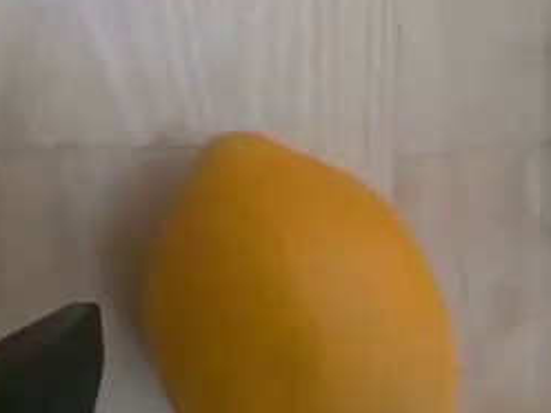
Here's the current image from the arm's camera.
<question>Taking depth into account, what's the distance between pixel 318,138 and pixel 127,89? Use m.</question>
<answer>They're about 0.046m apart.</answer>
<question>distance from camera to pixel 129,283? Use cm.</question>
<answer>That's 15.8cm.</answer>
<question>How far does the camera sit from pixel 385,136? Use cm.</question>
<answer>Its depth is about 17.8cm.</answer>
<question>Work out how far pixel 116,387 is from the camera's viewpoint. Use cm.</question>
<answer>Roughly 15.9cm from the viewpoint.</answer>
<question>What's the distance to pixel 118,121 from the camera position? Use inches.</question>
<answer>Close to 6.0in.</answer>
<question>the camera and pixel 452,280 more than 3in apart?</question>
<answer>yes</answer>
